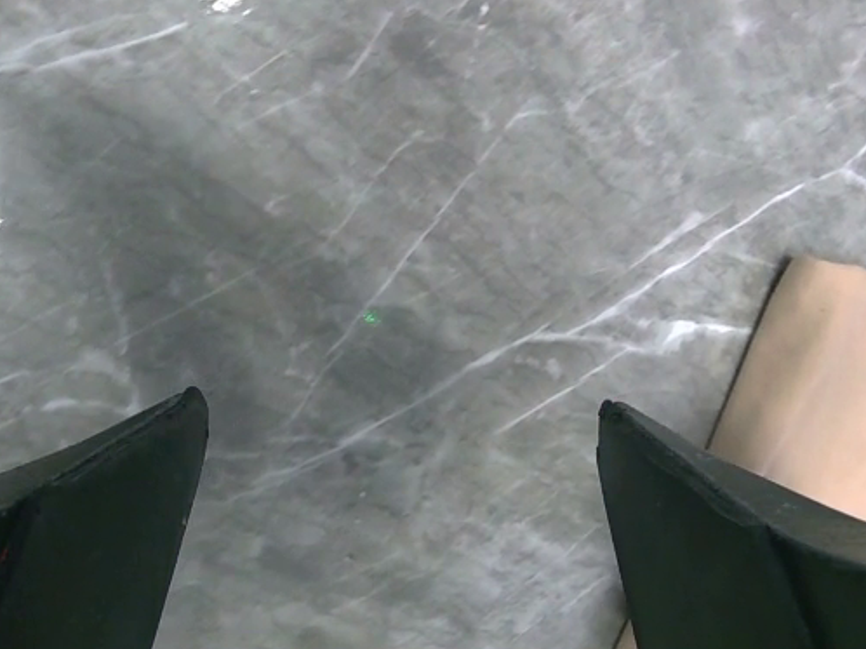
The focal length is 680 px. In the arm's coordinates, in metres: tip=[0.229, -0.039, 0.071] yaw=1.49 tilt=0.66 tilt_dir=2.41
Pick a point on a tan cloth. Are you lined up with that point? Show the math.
Tan cloth: at (856, 404)
Where the gripper would land if lowered vertically: (318, 321)
Error right in the picture ≈ 0.236 m
Error up in the picture ≈ -0.067 m
Picture right, in the arm's axes = (cos(yaw), sin(yaw)) = (cos(1.49), sin(1.49)) = (0.081, 0.997)
Picture up, in the arm's axes = (-sin(yaw), cos(yaw)) = (-0.997, 0.081)
Move = error right · picture right + error up · picture up = 0.236 · (0.081, 0.997) + (-0.067) · (-0.997, 0.081) = (0.086, 0.230) m
New position = tip + move = (0.229, -0.039) + (0.086, 0.230) = (0.315, 0.191) m
Length of the move = √(0.086² + 0.230²) = 0.246 m
Lined up (within 0.02 m)? 0.246 ≥ 0.02, so no
